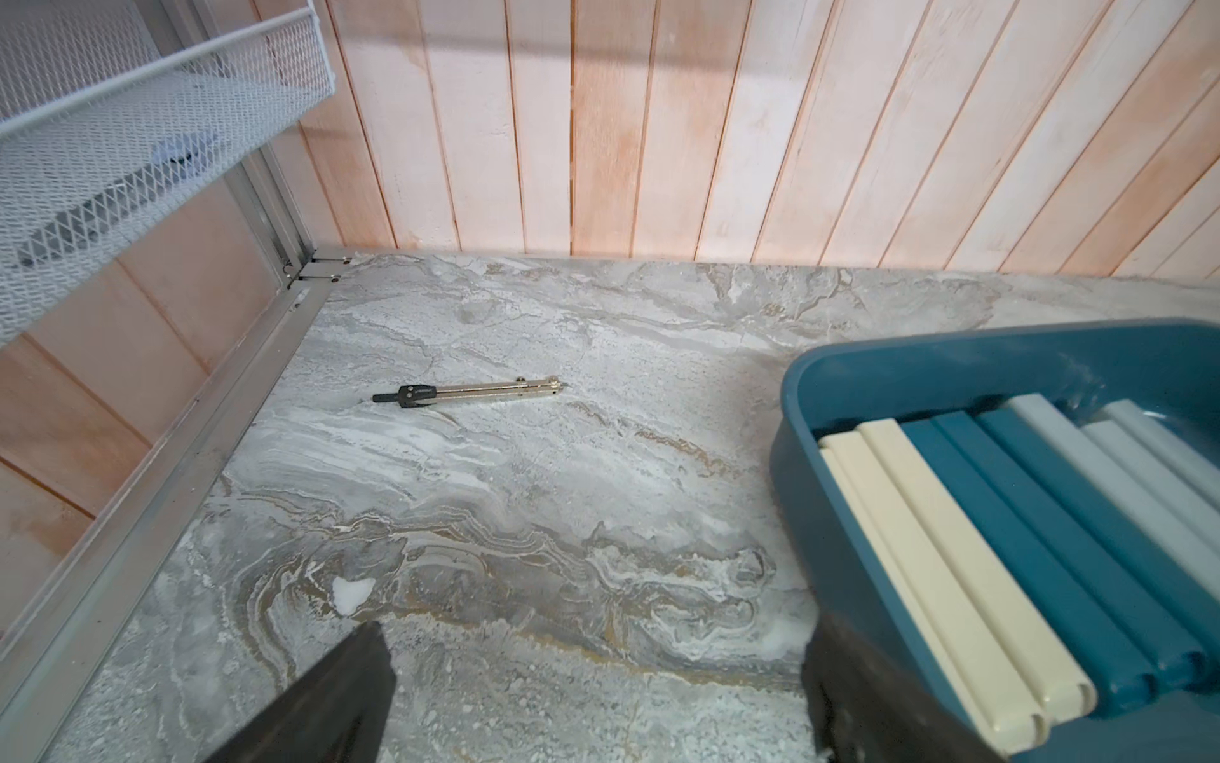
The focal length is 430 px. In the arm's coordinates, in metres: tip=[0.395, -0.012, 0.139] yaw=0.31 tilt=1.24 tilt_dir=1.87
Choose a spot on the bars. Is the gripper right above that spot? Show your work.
Bars: pixel (957, 528)
Where the gripper would land: (590, 728)
Error right in the picture: about 0.187 m
Error up in the picture: about 0.073 m
Picture right, in the arm's axes = (cos(yaw), sin(yaw)) = (cos(0.31), sin(0.31)) = (0.952, 0.305)
Picture up, in the arm's axes = (-sin(yaw), cos(yaw)) = (-0.305, 0.952)
Move = error right * picture right + error up * picture up = 0.187 * (0.952, 0.305) + 0.073 * (-0.305, 0.952) = (0.156, 0.127) m
Goal = tip + move = (0.395, -0.012) + (0.156, 0.127) = (0.551, 0.115) m
Distance to move = sqrt(0.156^2 + 0.127^2) = 0.201 m
Lined up (within 0.02 m)? 0.201 >= 0.02, so no
